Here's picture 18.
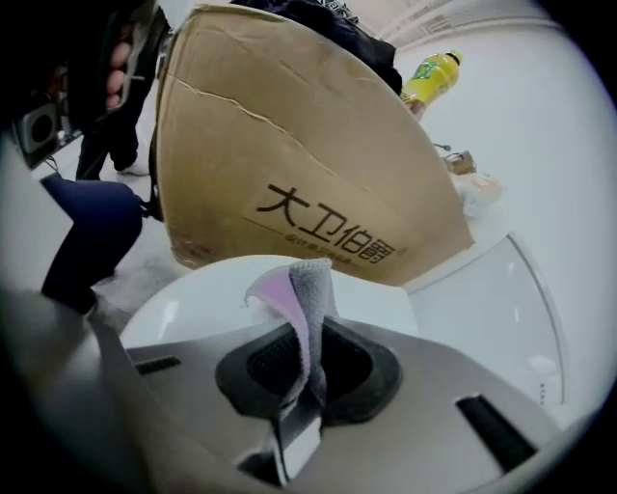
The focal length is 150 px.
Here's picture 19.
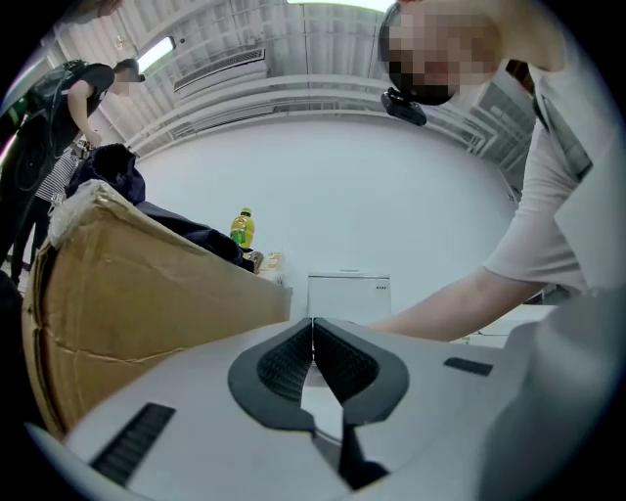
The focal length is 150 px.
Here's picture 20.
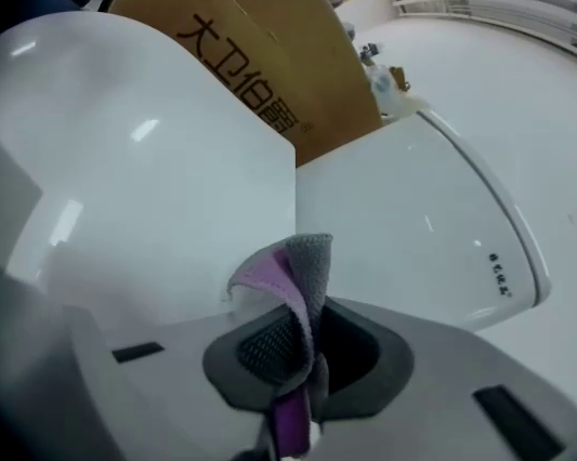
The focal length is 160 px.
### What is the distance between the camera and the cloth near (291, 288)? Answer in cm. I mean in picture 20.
It's about 9.9 centimeters away.

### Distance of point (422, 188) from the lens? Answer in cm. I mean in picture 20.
Roughly 16.1 centimeters from the viewpoint.

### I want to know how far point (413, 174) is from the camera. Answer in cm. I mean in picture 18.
Around 19.3 centimeters.

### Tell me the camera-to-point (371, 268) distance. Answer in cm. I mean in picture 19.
Approximately 82.7 centimeters.

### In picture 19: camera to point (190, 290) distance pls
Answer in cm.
Depth: 12.9 centimeters.

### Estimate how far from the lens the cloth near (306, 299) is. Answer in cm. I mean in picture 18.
Close to 9.7 centimeters.

